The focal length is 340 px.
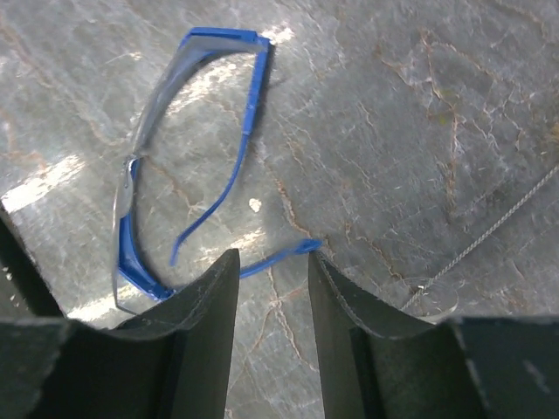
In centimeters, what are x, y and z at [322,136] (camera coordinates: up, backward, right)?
(3.6, -16.6, 2.2)

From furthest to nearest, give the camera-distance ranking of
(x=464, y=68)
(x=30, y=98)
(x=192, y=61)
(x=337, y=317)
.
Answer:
1. (x=30, y=98)
2. (x=192, y=61)
3. (x=464, y=68)
4. (x=337, y=317)

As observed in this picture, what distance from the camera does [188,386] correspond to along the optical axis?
0.206 ft

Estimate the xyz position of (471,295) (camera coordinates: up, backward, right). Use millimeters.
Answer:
(-43, -170, 97)

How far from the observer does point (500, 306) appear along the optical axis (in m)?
0.169

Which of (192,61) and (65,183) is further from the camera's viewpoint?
(65,183)

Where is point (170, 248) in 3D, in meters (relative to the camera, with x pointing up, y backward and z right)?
(-0.022, -0.195, -0.061)

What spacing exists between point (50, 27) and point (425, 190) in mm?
211

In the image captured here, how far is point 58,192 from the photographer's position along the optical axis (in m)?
0.200

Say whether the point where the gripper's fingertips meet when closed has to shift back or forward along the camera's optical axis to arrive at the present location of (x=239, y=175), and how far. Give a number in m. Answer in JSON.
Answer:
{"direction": "forward", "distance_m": 0.029}

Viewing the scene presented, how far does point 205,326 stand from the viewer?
0.077 m

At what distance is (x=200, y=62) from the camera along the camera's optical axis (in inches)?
6.64

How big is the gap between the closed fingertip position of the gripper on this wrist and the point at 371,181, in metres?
0.062

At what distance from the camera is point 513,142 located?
152mm

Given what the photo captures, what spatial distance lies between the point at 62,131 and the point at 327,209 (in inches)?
6.08

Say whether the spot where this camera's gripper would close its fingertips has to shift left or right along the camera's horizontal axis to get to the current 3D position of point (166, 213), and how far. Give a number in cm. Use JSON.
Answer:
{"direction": "left", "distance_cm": 6.0}

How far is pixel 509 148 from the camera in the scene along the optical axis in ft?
0.501

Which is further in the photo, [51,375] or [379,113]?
[379,113]

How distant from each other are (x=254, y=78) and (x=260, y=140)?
0.030 metres

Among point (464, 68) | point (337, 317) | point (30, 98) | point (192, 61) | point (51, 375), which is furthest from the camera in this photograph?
point (30, 98)

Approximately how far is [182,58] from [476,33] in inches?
5.33

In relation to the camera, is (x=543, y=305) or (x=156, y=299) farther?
(x=156, y=299)

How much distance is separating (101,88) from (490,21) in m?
0.189

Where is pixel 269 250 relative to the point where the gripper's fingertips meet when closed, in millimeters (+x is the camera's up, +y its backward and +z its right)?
(-1, -36, -3)

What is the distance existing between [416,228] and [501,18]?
0.097 m

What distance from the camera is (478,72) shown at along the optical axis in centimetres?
14.8

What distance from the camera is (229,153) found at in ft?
0.579
